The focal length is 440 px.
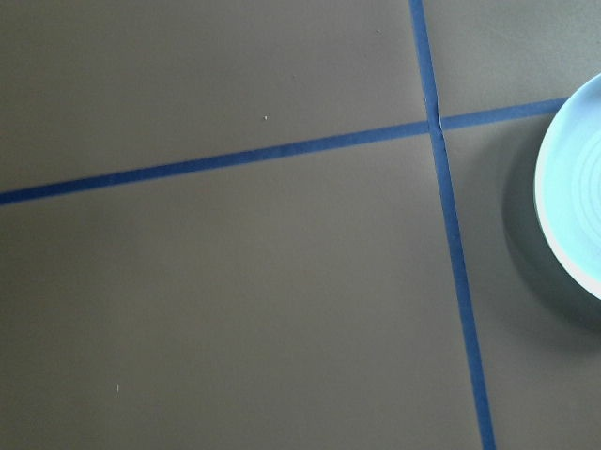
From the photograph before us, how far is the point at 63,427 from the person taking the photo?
344 mm

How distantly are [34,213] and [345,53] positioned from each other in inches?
10.90

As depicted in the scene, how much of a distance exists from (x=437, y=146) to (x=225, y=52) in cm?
18.2

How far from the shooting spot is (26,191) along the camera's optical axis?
0.353 m

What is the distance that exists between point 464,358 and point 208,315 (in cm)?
19.8

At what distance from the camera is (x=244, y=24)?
351mm

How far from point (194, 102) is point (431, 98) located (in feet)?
0.607

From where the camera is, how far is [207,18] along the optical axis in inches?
13.86

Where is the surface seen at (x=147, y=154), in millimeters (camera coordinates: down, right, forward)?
(-63, -120, 350)

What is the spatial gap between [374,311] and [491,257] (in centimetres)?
9.8

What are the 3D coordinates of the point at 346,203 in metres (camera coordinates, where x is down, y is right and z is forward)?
(-0.023, 0.036, 0.342)

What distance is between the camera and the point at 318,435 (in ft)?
1.102

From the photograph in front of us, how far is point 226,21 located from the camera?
0.351 m

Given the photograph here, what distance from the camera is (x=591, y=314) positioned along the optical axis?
0.331m

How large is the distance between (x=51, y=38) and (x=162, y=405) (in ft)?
1.007

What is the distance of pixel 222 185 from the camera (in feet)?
1.137

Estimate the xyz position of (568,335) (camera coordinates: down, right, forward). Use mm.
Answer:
(77, 202, 332)

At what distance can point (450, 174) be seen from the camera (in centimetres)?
34.0
